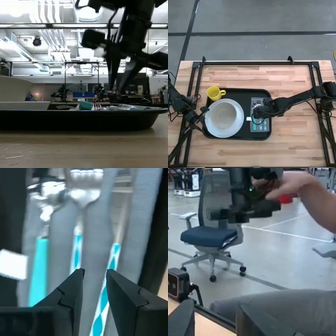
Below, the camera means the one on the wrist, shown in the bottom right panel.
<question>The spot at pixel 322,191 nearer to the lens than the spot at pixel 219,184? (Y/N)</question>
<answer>Y</answer>
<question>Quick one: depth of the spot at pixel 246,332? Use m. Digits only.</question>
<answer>0.089</answer>
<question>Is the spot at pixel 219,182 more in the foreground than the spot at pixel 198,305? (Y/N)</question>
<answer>N</answer>
